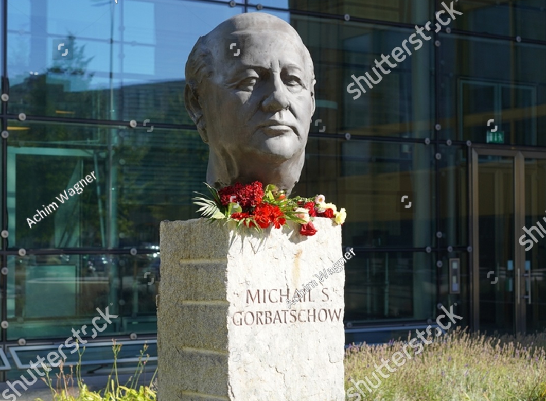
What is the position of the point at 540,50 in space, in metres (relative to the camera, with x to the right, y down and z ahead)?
(4.60, -2.57, 16.66)

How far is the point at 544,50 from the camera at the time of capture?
16.7m

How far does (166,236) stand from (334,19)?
8.86m

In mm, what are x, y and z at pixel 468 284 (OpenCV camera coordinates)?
(3192, 1384, 15711)

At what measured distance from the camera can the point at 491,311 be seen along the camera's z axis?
16.0 m

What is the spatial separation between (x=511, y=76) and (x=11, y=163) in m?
8.55

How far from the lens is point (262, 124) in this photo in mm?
6374

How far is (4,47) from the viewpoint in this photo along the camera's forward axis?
12349mm

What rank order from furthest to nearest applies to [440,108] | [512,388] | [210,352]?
[440,108], [512,388], [210,352]

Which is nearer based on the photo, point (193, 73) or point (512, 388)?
point (193, 73)

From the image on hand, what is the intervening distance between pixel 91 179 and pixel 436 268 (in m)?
5.90

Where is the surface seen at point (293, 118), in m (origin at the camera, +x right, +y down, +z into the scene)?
(0.14, -0.55, 6.48)

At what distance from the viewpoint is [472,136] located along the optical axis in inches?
624

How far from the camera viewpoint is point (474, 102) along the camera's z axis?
52.1 ft

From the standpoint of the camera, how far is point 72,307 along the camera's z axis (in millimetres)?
12641

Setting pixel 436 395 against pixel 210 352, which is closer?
pixel 210 352

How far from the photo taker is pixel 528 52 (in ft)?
54.2

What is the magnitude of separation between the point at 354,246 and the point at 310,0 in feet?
12.7

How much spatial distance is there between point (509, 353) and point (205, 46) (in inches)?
224

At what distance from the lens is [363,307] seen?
586 inches

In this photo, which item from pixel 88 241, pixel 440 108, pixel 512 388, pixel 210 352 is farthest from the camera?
pixel 440 108

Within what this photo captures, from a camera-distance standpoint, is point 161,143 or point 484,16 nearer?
point 161,143

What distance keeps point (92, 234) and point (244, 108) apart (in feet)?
22.7
